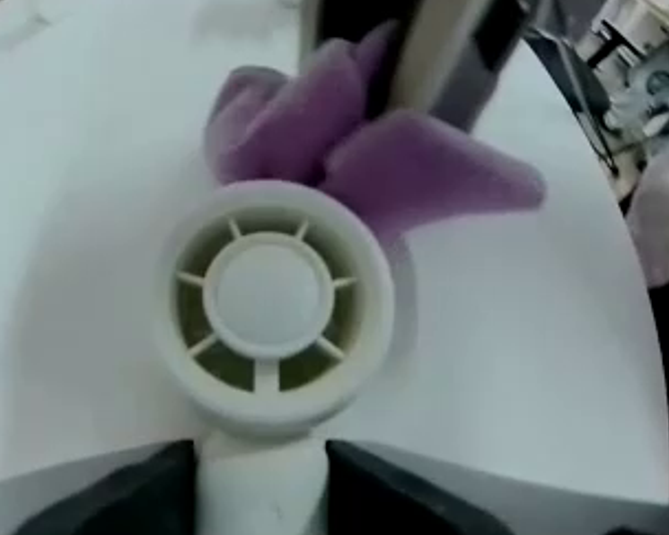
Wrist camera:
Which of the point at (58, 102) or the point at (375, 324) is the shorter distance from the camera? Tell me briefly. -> The nearer one is the point at (375, 324).
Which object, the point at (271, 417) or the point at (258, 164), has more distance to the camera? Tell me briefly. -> My answer is the point at (258, 164).
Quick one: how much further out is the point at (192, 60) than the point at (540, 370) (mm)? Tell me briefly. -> Something like 39mm.
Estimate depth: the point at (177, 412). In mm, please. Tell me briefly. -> Approximately 104mm.
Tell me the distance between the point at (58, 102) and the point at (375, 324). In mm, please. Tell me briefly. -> Best guess: 231mm.
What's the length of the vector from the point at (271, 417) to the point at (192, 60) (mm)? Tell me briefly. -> Roughly 223mm in a straight line.
